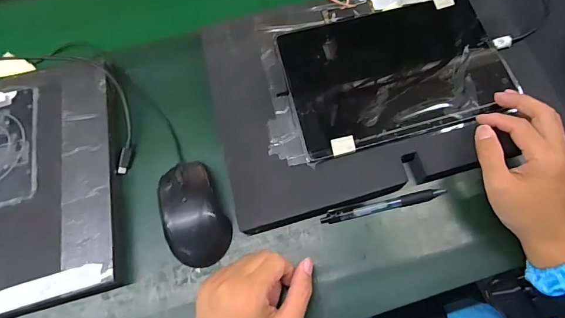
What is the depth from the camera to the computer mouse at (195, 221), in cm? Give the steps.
Edge pixels: (171, 167), (212, 265)
Physical span across the view ≈ 11.3 cm
Span in pixels = √((212 − 171)² + (265 − 167)²) = 106 px
Focal length ≈ 380 px
Distance from the camera = focal length × physical span / span in pixels = 380 × 11.3 / 106 = 40.5 cm
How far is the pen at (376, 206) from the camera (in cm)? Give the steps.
Edge pixels: (320, 220), (446, 191)
Physical span across the view ≈ 14.3 cm
Span in pixels = √((446 − 320)² + (220 − 191)²) = 129 px
Distance from the camera = focal length × physical span / span in pixels = 380 × 14.3 / 129 = 42.1 cm
